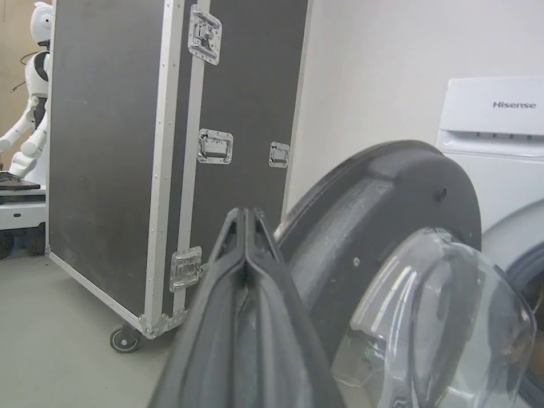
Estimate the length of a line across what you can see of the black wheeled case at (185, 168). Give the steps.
Actual size ≈ 104.5 cm
Endpoints: (49, 166), (288, 170)
Size in pixels = sqrt((288 - 49)^2 + (170 - 166)^2) = 239 px
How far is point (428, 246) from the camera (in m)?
0.262
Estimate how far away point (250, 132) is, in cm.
101.2
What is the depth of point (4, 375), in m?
0.771
